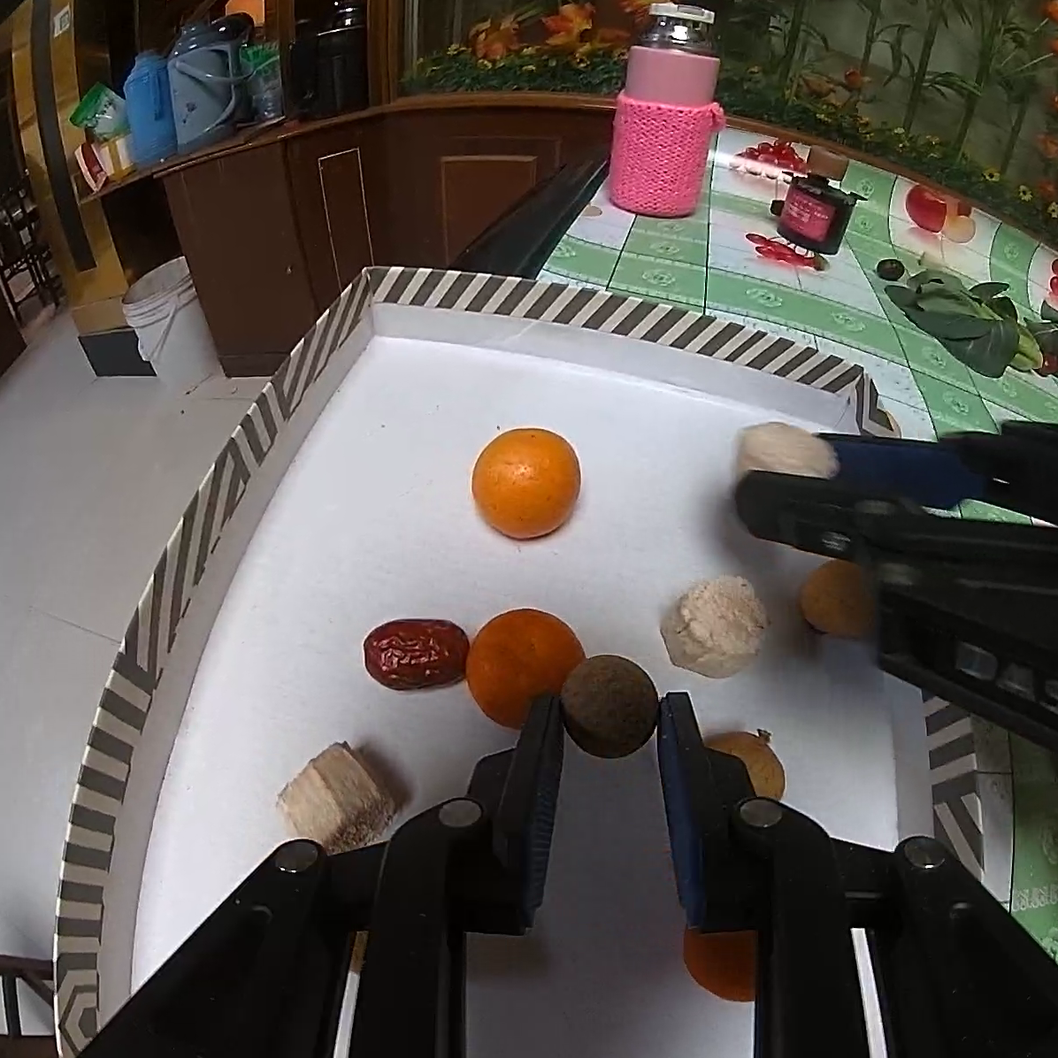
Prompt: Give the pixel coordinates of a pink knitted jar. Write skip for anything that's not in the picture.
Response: (666, 141)

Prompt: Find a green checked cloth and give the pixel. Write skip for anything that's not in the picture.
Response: (777, 300)

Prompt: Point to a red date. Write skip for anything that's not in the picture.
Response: (414, 654)

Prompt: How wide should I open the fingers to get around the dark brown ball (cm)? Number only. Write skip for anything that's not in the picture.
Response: 2.1

